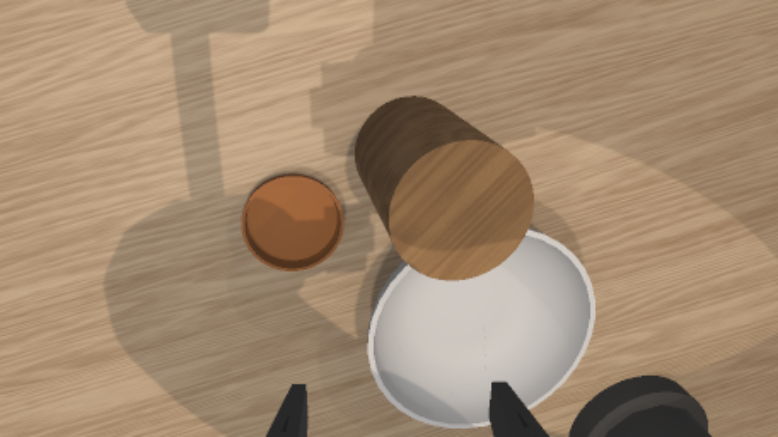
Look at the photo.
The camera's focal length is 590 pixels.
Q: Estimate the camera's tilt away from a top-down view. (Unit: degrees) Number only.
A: 25
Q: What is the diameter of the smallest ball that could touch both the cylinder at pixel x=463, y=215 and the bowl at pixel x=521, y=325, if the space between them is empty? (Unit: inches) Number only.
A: 0.3
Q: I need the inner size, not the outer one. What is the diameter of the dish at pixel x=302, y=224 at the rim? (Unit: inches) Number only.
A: 1.9
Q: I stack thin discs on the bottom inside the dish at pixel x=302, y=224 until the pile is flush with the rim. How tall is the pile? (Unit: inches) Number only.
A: 0.3
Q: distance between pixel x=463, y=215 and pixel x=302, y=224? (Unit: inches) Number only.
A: 4.2
